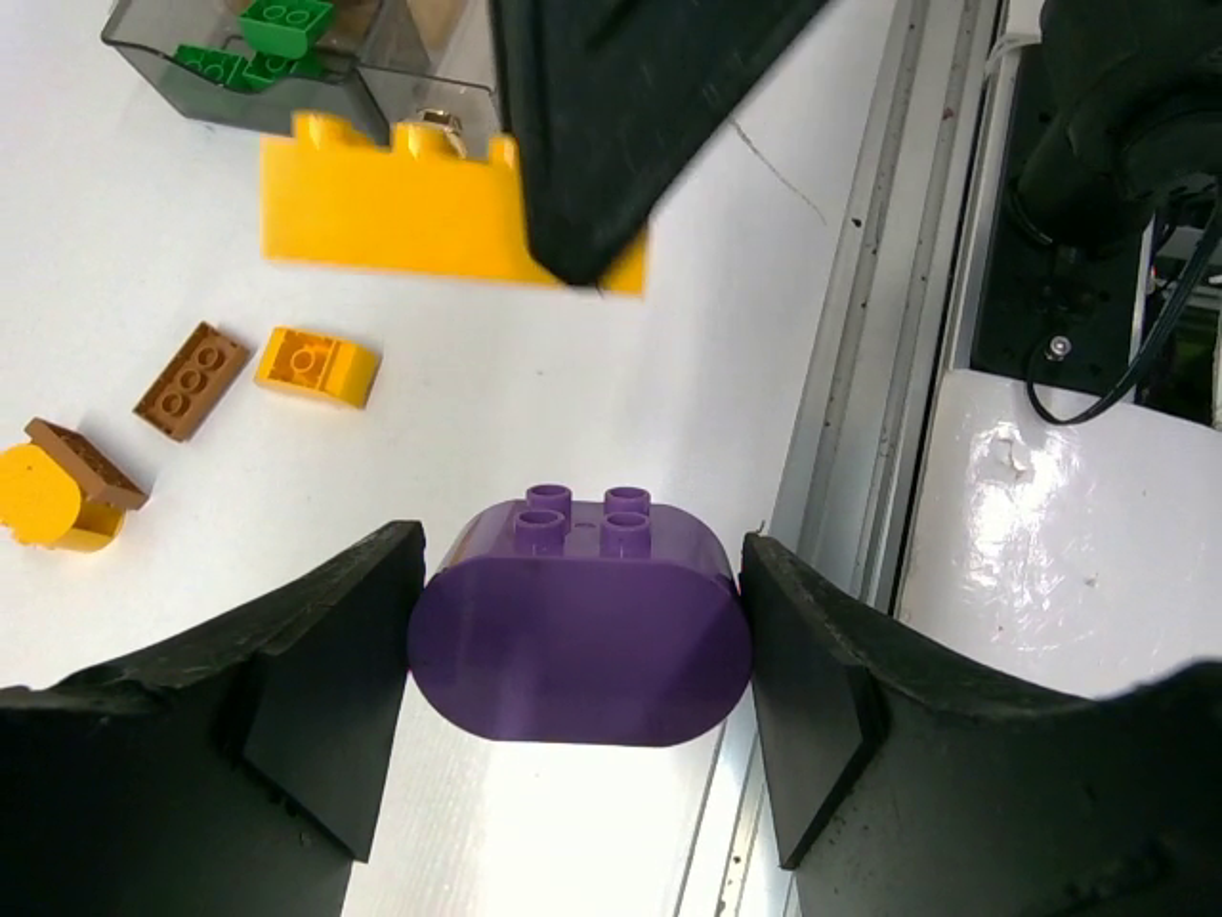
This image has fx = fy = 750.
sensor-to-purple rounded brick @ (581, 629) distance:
13.6 centimetres
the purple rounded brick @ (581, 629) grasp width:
6.0 centimetres
